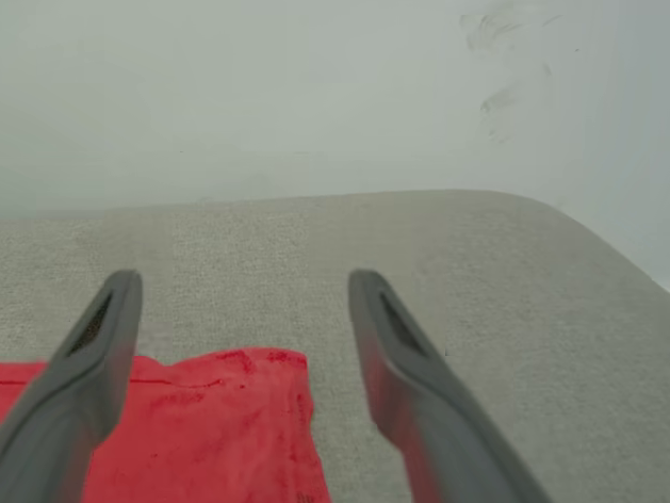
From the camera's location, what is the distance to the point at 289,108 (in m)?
0.60

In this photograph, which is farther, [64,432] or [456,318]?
[456,318]

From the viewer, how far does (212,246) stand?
14.25 inches

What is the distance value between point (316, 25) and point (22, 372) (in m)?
0.46

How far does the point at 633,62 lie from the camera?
65.6 cm

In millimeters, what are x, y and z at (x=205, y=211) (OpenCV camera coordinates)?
(-106, -33, 418)

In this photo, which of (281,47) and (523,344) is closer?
(523,344)

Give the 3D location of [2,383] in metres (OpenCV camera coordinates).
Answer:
(-0.162, 0.065, 0.230)

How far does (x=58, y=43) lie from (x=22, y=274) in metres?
0.32

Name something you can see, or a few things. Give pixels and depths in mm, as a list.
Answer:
- hem (305, 475): 211 mm
- white wall (198, 38): 538 mm

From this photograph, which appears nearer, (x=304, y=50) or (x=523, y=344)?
(x=523, y=344)

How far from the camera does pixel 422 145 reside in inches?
25.96

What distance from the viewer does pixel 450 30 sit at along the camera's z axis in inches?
23.34

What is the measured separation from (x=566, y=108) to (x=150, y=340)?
1.914 ft

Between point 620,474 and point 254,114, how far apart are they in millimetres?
484

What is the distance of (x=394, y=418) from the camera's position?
0.288 feet

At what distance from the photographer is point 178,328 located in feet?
0.93

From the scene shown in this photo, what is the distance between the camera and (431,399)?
0.08 metres
